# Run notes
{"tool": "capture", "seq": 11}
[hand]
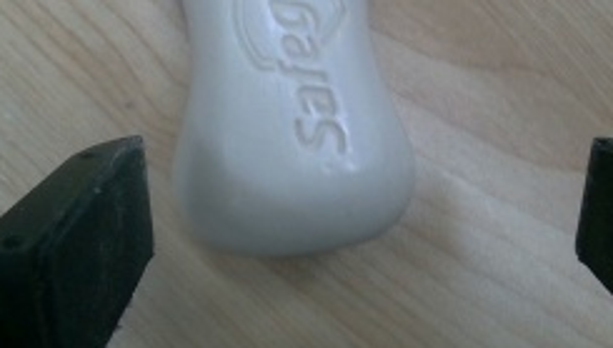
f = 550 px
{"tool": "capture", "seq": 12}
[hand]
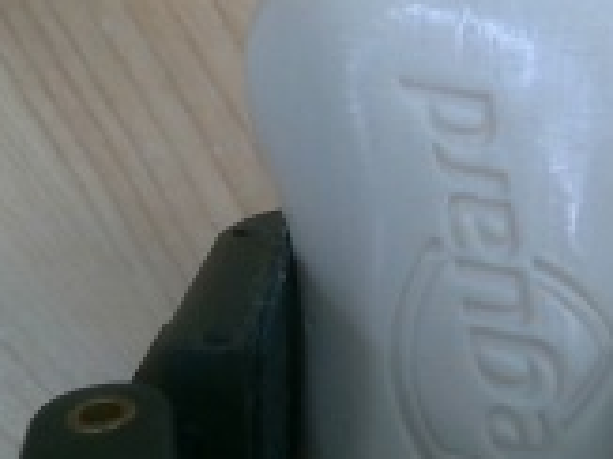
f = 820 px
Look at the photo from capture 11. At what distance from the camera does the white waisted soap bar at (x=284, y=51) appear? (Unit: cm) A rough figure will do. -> ~10 centimetres
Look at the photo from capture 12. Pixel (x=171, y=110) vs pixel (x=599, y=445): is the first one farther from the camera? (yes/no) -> yes
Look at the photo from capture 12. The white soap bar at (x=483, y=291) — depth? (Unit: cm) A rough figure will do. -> ~7 centimetres
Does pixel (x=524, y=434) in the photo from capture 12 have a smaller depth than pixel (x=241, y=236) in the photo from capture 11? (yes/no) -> yes
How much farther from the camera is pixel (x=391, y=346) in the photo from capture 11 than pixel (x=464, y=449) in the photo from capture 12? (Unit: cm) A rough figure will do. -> 7 centimetres
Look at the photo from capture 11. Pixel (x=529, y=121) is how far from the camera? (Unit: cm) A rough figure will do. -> ~14 centimetres
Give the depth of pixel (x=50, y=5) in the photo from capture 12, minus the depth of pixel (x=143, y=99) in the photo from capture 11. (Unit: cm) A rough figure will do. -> 2 centimetres
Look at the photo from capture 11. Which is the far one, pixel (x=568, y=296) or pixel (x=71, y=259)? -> pixel (x=568, y=296)
